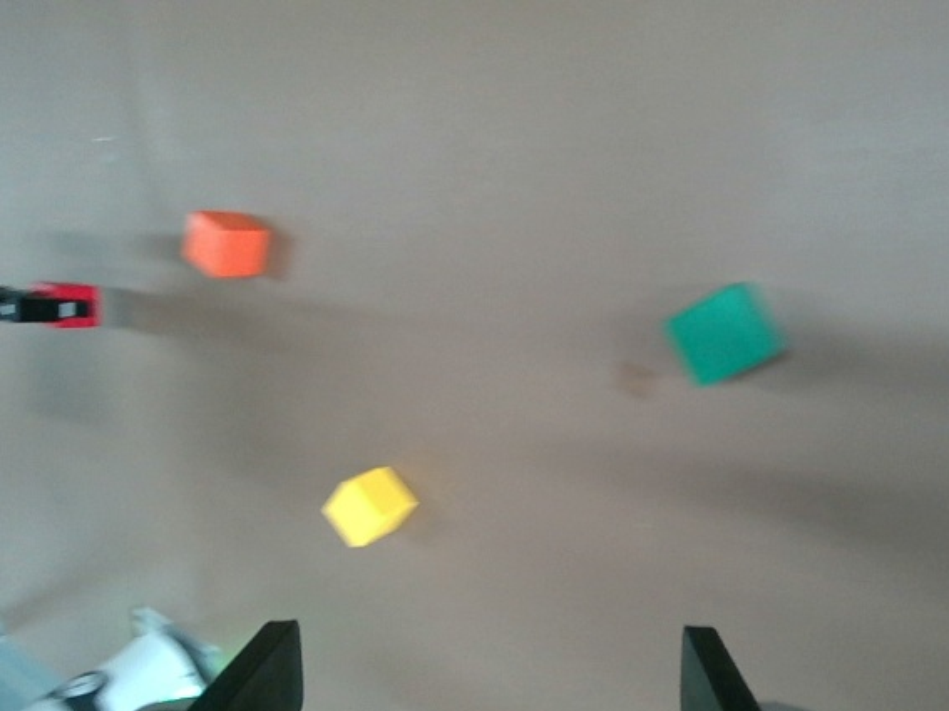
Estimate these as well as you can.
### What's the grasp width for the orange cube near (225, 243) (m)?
Roughly 0.081m.

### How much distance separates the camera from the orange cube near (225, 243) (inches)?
Roughly 24.6in.

